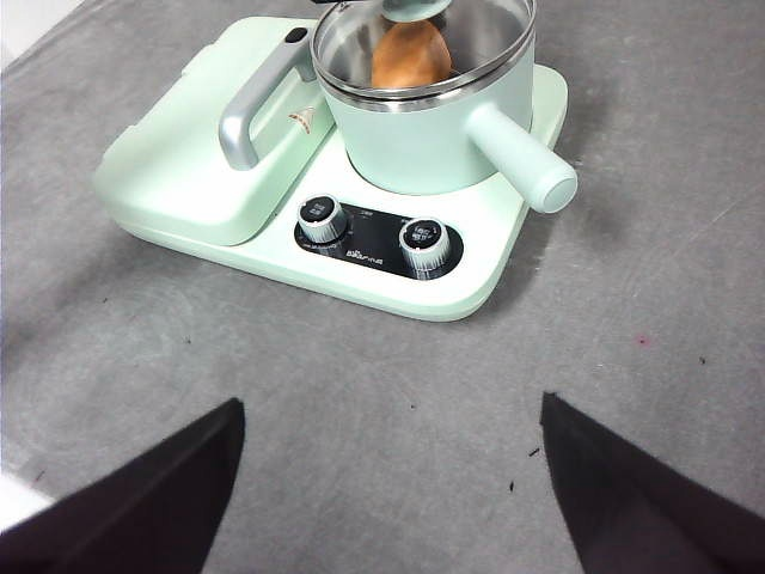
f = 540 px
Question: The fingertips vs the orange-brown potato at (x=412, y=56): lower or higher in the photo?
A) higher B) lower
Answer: B) lower

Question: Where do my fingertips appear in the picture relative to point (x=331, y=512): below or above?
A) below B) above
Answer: B) above

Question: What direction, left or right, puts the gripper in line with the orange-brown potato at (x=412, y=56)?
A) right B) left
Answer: A) right

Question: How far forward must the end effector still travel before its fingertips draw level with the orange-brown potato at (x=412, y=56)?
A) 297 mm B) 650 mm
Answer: A) 297 mm

